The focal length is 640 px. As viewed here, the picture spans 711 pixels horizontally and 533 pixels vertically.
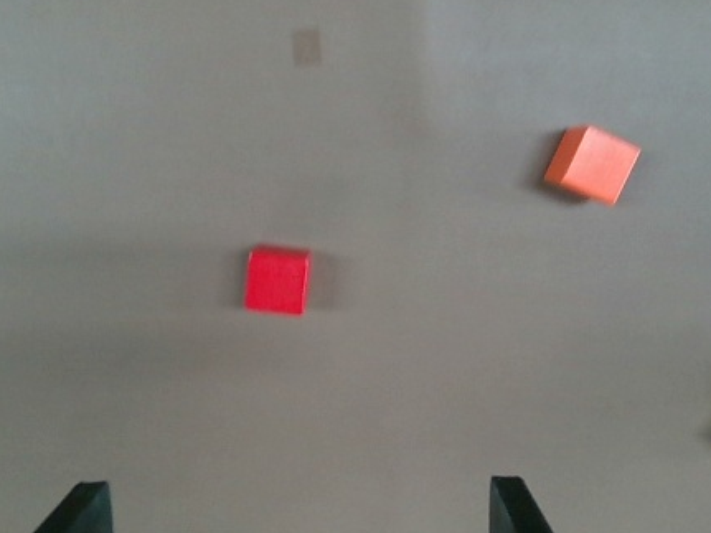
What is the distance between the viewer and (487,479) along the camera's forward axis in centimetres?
61.6

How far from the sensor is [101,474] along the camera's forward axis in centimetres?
60.5

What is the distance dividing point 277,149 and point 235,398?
0.23 m

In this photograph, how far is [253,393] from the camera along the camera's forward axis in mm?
593

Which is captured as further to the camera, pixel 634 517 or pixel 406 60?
pixel 634 517

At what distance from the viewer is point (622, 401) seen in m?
0.60

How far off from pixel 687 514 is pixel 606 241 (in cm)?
28.6

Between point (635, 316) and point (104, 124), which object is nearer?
point (104, 124)

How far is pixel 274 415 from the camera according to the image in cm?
59.8

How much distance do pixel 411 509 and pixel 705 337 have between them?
31.8 centimetres

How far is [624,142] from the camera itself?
1.823 feet

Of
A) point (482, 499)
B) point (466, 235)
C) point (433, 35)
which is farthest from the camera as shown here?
point (482, 499)

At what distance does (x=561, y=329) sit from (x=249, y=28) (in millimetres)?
382

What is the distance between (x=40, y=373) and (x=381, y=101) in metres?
0.40

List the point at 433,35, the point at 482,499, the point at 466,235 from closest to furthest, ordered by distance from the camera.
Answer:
the point at 433,35 → the point at 466,235 → the point at 482,499

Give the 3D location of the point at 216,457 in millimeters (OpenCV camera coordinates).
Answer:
(-131, 180, 605)

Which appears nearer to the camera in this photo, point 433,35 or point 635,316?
point 433,35

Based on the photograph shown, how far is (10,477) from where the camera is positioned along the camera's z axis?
0.60 m

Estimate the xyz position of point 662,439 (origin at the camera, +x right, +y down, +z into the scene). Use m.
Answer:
(0.291, 0.164, 0.612)

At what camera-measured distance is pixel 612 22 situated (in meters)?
0.54

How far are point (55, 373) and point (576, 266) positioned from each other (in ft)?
1.59

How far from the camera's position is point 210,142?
1.794 feet

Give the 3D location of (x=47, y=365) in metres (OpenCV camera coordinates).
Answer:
(-0.284, 0.091, 0.583)
